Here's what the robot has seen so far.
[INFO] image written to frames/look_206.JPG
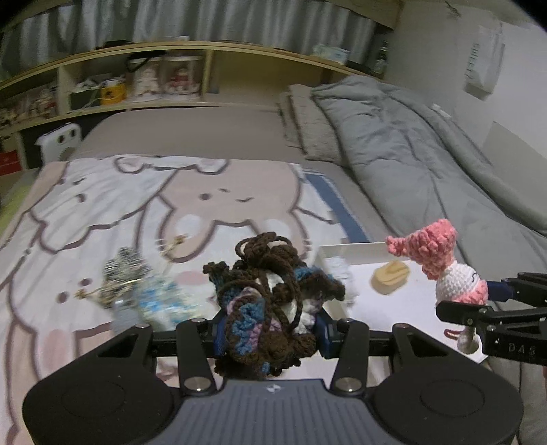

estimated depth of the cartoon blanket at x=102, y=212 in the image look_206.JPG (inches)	16.0
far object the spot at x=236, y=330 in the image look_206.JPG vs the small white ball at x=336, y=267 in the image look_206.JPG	small white ball at x=336, y=267 in the image look_206.JPG
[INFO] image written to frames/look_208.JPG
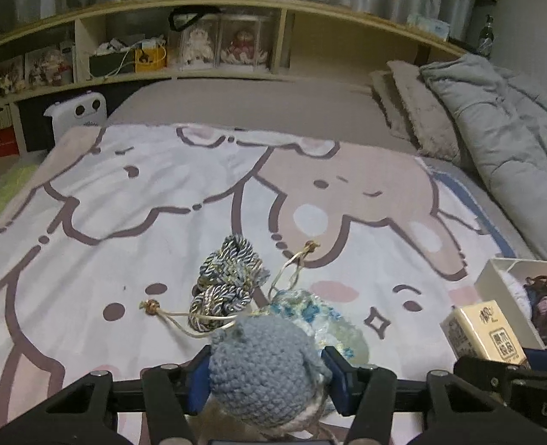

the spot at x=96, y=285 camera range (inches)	10.2
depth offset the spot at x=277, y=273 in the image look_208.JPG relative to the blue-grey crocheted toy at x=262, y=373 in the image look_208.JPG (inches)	8.0
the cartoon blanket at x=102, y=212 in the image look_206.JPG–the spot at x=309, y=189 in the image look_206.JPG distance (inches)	17.7
